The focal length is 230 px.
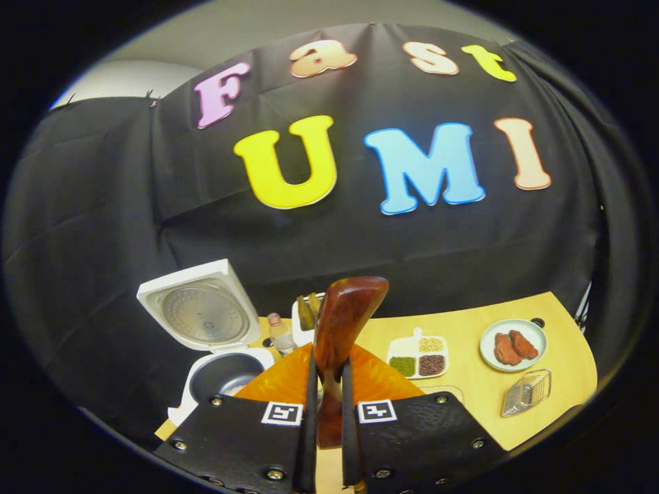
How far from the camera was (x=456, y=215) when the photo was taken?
2.000 feet

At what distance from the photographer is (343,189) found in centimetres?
64.2

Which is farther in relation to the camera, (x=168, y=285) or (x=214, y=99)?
(x=214, y=99)

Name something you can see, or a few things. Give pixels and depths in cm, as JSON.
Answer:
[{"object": "open rice cooker", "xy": [209, 343], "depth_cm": 40.9}, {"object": "wooden spoon", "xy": [342, 322], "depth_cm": 9.1}, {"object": "chopstick holder", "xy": [306, 317], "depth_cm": 49.2}]

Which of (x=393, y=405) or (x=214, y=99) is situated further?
(x=214, y=99)

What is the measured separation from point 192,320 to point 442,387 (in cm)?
57.1

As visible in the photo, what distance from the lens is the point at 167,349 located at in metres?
0.789

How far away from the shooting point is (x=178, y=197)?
0.673m

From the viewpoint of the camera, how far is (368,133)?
1.859 feet

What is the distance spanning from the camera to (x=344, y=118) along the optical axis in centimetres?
55.6

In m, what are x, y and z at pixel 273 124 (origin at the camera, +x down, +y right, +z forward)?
(-0.438, -0.174, 0.580)

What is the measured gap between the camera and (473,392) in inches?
11.73

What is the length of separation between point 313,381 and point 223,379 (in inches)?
19.50

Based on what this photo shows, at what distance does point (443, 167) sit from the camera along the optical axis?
57.3 centimetres

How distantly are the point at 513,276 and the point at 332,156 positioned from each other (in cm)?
78.5

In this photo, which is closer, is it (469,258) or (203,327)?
(203,327)

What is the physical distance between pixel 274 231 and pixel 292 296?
0.275 metres

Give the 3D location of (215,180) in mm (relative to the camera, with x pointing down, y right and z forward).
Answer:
(-262, -390, 654)
